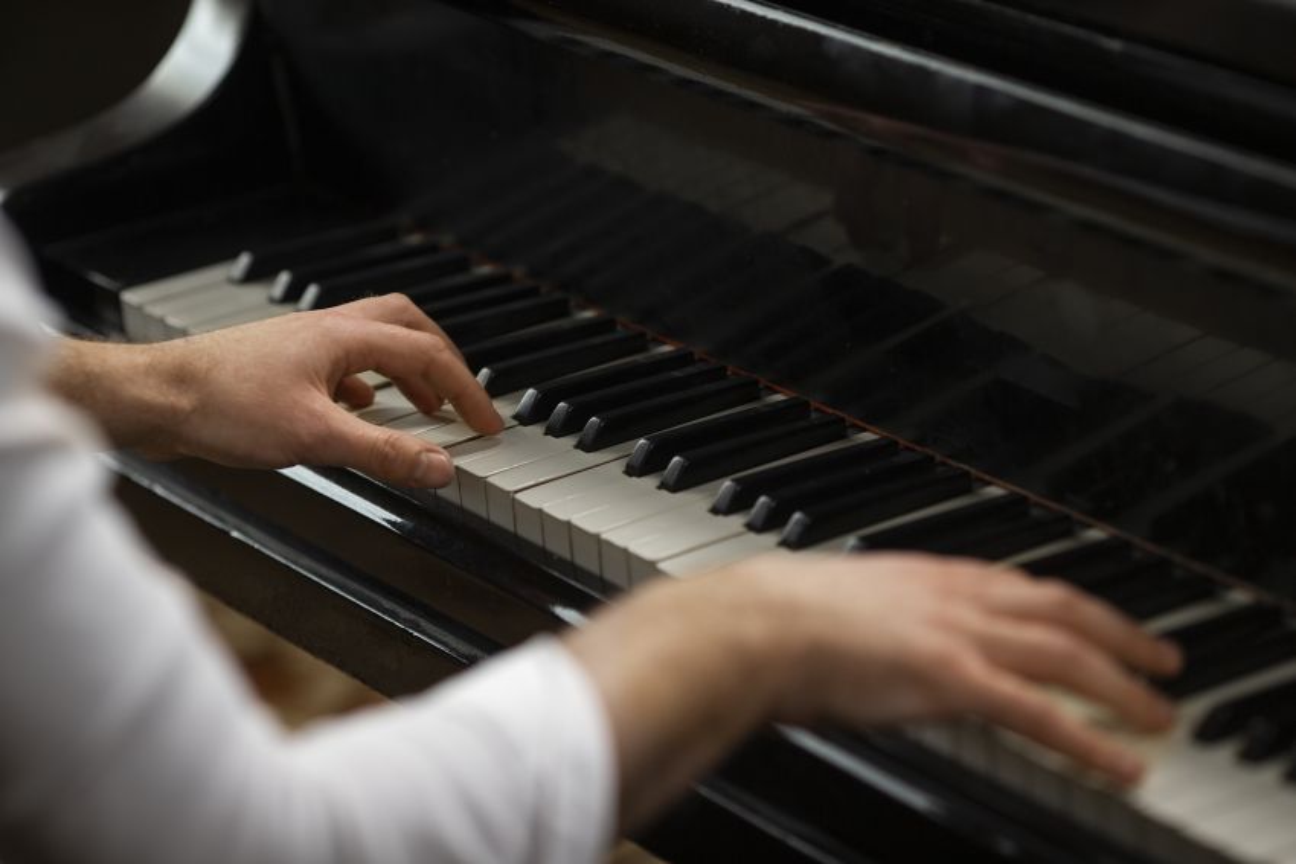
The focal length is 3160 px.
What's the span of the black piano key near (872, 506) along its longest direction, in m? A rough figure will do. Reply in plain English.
The longest measurement of the black piano key near (872, 506) is around 0.1 m.
